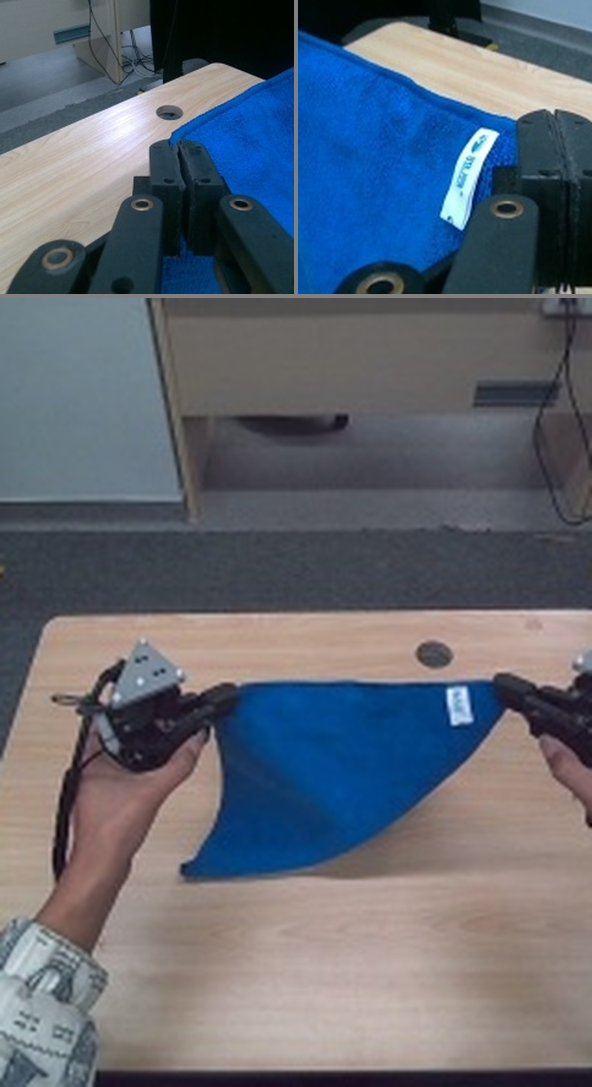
(1) How far away from the viewer does the spot at column 535, row 84 sit?
a) 0.518 m b) 0.257 m
Solution: a
(2) Let me know how far beyond the spot at column 548, row 130 the spot at column 517, row 113 sits along the viewing direction.
a) 0.379 m b) 0.176 m c) 0.815 m
Solution: a
(3) For this photo, is the spot at column 531, row 49 or the spot at column 578, row 204 closer to the camera?
a) the spot at column 531, row 49 b) the spot at column 578, row 204
Solution: b
(4) Where along the depth axis is the spot at column 572, row 39, counting from the camera?
a) 0.764 m b) 0.159 m c) 0.348 m d) 1.677 m
Solution: d
(5) What depth does the camera see the spot at column 502, row 4 at?
a) 1.882 m b) 11.194 m c) 3.410 m d) 6.178 m
Solution: a
(6) What's the spatial distance between the spot at column 578, row 204 and the spot at column 531, row 49?
a) 1.717 m b) 2.900 m c) 8.269 m d) 4.897 m
Solution: a
(7) How far is the spot at column 502, row 4 located from the spot at column 572, row 39?
a) 0.411 m b) 0.867 m
Solution: a
